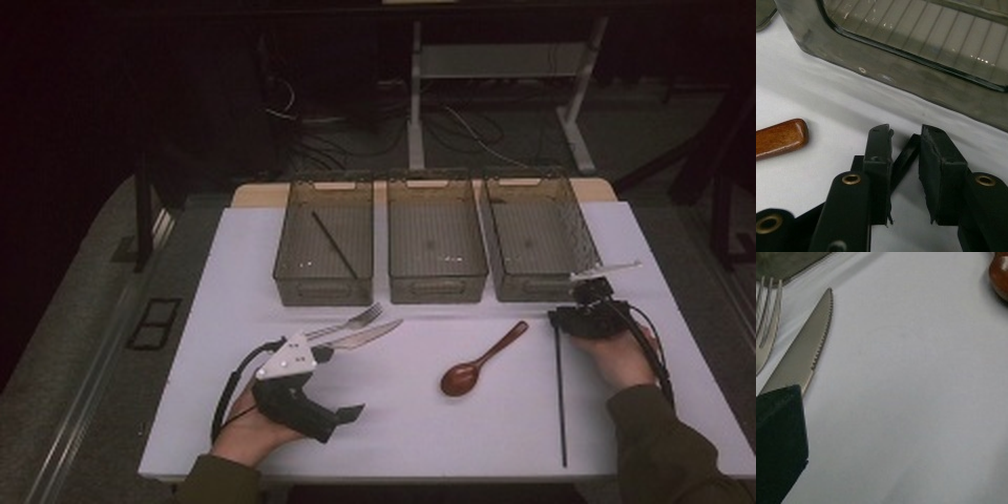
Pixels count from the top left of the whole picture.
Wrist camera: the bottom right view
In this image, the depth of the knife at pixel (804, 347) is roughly 8 in.
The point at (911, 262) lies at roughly 10 in from the camera.
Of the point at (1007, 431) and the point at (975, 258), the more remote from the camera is the point at (975, 258).
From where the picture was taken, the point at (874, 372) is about 7 in away.
